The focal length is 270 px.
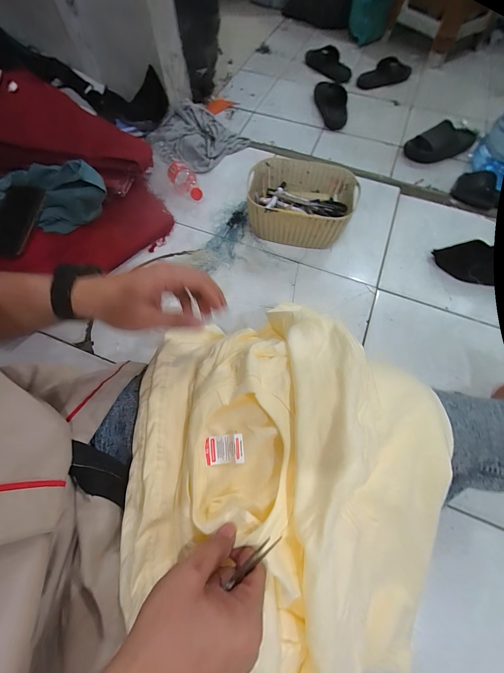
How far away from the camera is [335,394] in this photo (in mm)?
314

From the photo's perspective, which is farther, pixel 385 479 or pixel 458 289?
pixel 458 289

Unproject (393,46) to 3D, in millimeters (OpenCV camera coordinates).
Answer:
(669, -1374, 1289)

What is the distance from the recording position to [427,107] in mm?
1079

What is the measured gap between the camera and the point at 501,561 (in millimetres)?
425

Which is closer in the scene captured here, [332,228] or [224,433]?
[224,433]

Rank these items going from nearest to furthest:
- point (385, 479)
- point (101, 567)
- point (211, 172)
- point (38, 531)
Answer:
point (38, 531), point (101, 567), point (385, 479), point (211, 172)

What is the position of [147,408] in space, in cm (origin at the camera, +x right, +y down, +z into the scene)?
(-12.1, 8.4, 31.7)

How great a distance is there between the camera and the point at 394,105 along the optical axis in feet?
3.563

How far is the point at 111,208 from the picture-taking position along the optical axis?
0.629m

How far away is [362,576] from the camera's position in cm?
30.4

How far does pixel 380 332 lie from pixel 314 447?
1.328 ft

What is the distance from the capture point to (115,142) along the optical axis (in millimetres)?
664

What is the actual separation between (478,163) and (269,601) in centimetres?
138.2

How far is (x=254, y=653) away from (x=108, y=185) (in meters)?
0.748

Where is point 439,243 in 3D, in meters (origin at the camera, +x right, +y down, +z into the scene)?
(0.484, -0.241, 0.701)

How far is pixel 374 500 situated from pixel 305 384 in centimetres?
15.5

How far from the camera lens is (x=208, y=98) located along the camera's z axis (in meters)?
1.179

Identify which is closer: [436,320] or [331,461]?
[331,461]

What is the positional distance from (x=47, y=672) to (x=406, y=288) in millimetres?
800

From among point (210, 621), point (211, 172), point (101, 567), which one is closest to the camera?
point (210, 621)

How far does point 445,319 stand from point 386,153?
741mm

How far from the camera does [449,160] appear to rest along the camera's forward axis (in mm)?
968
